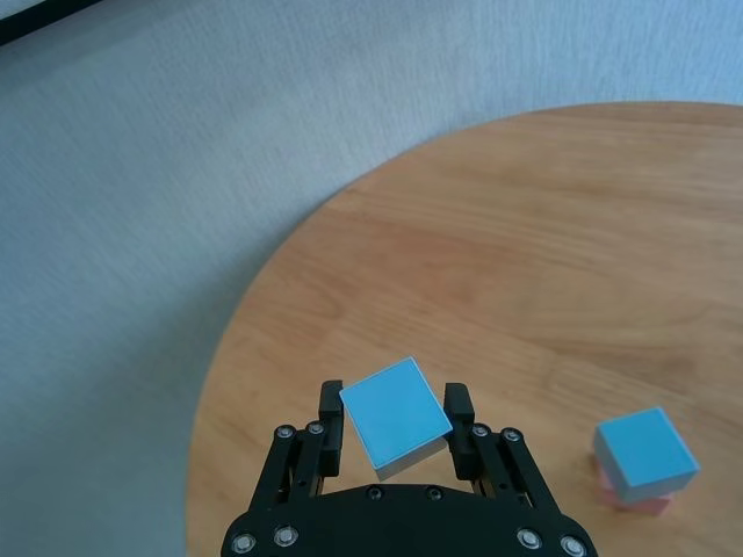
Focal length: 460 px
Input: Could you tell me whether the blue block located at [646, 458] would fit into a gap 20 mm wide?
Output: no
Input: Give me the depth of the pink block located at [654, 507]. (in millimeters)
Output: 228
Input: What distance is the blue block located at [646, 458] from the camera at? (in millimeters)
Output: 202
